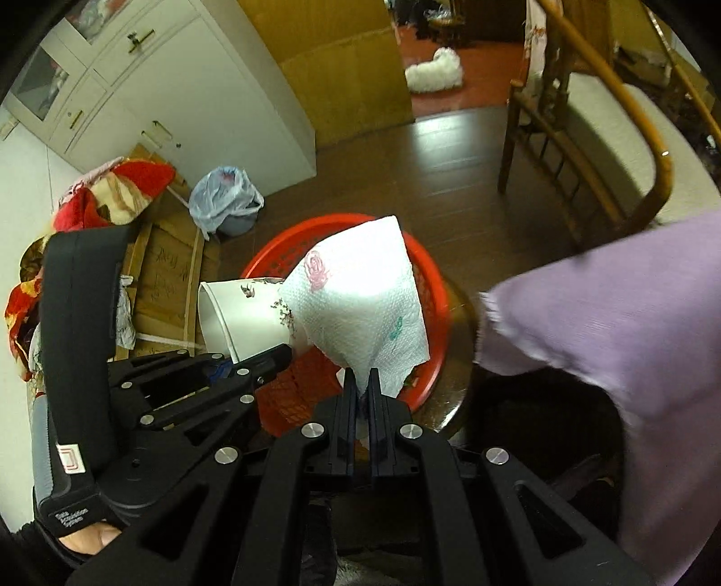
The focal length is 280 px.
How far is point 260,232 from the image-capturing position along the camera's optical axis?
3.450ft

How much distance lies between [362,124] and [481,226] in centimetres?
85.4

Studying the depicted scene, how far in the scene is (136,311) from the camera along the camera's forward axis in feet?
2.013

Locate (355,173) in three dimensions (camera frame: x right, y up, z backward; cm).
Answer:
(-2.6, 54.9, -105.3)

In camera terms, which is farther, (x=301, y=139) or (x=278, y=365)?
(x=301, y=139)

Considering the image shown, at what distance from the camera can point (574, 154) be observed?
362 mm

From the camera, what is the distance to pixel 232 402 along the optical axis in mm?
105

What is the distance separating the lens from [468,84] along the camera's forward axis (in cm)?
132.8

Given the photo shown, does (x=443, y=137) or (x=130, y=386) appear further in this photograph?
(x=443, y=137)

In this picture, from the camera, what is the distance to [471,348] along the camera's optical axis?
361 millimetres

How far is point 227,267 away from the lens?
1.043 m

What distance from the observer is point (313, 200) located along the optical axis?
3.441ft

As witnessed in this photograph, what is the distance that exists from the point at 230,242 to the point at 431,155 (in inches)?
36.61

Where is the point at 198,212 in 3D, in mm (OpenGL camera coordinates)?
(-618, 358, -872)

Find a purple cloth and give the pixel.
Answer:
[608,325]

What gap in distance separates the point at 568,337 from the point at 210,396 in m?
0.138

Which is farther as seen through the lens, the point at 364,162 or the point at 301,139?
the point at 364,162

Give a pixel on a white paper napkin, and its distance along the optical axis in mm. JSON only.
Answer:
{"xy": [360, 297], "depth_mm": 110}

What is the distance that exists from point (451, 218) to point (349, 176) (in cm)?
46.6
